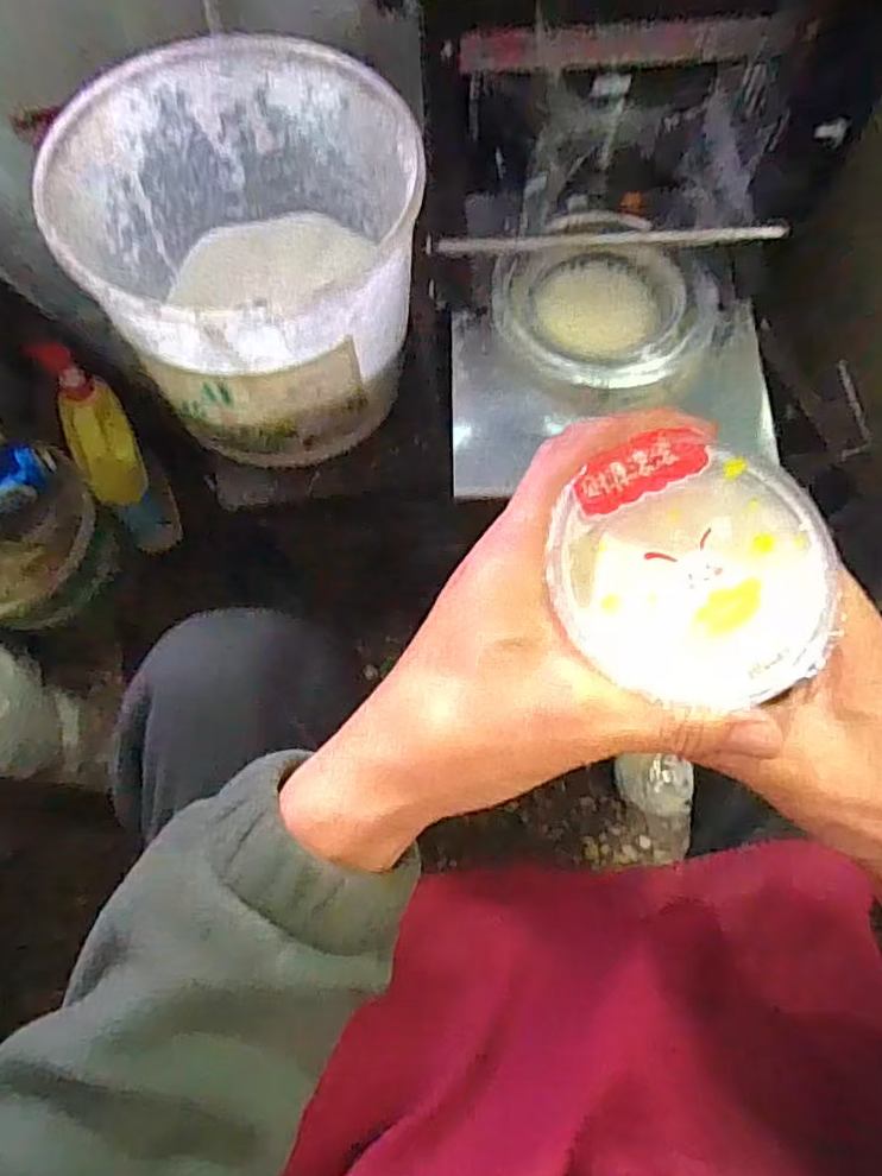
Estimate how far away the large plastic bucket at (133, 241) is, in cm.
48.0
